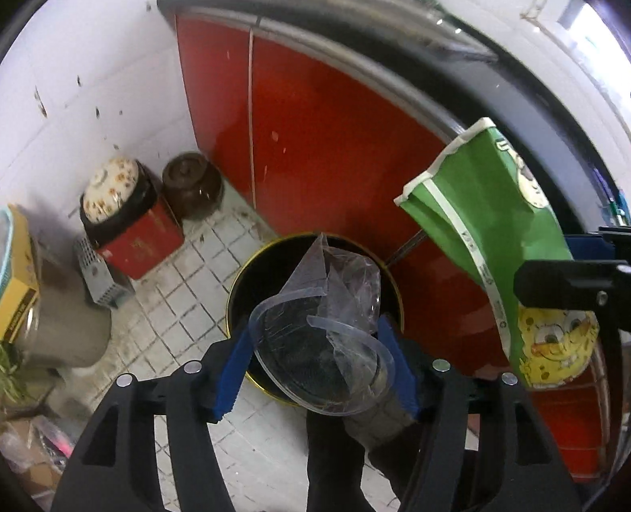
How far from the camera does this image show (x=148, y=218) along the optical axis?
1.877ft

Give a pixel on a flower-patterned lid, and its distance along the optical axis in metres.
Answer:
[109, 188], 0.476 metres

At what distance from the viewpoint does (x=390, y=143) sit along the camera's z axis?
9.99 inches

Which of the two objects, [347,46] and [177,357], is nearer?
[347,46]

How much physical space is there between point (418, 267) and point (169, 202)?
76.8cm

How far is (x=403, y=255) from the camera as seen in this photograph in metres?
0.369

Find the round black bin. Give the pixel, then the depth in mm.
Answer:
[269,269], 396 mm

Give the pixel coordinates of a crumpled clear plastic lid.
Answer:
(325, 349)

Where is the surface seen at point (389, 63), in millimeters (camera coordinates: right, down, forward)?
(63, -164, 155)

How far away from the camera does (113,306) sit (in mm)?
648

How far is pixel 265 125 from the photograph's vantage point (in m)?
0.414

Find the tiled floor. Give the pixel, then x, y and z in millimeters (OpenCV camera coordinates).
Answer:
[185, 300], at (-443, 153, 745)

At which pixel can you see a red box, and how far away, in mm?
(140, 245), 618 mm

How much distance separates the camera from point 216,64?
1.225 feet

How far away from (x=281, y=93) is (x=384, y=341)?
0.375m

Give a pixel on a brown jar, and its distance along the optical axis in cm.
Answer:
(192,184), 68.9 cm

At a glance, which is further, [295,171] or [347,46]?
[295,171]

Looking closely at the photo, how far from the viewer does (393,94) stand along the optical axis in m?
0.198

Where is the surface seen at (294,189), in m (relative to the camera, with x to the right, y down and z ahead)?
(-0.044, -0.138, 0.500)

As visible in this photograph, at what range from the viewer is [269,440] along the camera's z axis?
620 mm

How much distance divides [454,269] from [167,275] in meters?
0.854

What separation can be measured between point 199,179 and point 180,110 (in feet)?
0.894

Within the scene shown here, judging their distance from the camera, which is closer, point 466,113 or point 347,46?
point 466,113
